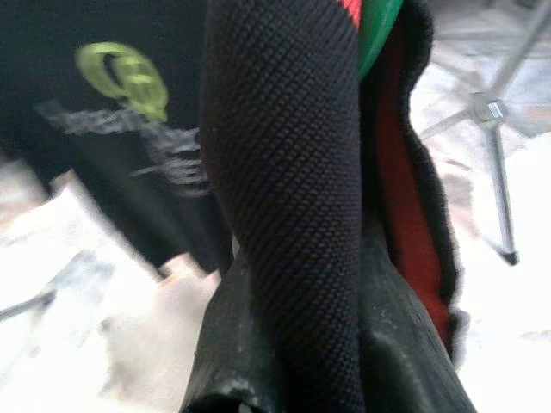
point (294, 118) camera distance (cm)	5.3
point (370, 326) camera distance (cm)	5.8
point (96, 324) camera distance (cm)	78.7
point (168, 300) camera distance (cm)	80.9
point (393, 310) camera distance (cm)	6.1
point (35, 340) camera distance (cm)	77.7
